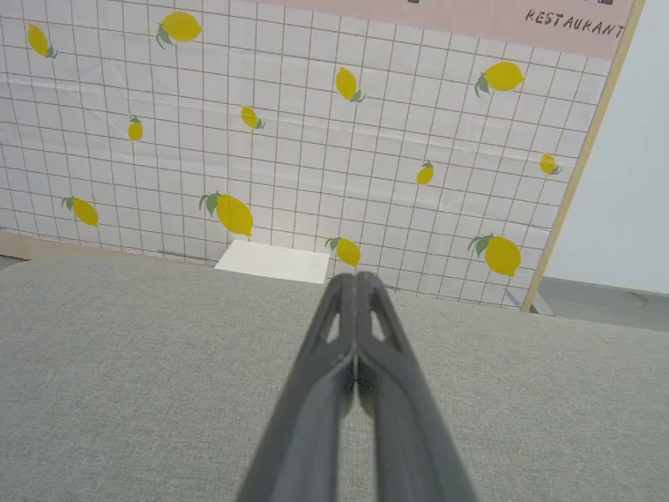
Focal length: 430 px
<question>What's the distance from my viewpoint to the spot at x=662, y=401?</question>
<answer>About 13.0 inches from the camera.</answer>
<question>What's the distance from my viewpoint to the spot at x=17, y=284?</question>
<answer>About 15.8 inches from the camera.</answer>
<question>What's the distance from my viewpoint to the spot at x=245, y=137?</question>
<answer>About 34.3 inches from the camera.</answer>
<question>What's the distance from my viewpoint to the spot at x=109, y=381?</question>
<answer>About 11.4 inches from the camera.</answer>
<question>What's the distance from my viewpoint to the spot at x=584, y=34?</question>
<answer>About 29.5 inches from the camera.</answer>
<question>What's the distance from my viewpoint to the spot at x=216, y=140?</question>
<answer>About 34.6 inches from the camera.</answer>
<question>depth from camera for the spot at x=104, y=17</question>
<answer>Approximately 31.1 inches.</answer>
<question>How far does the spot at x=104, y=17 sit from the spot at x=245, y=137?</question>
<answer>It's about 13.0 inches.</answer>
